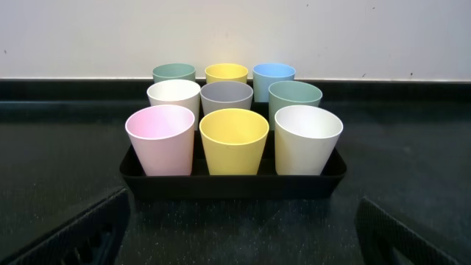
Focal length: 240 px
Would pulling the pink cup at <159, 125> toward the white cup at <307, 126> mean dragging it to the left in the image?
no
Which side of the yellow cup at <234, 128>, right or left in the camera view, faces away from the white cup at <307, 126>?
left
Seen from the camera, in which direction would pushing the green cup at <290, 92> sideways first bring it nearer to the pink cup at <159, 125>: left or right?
left
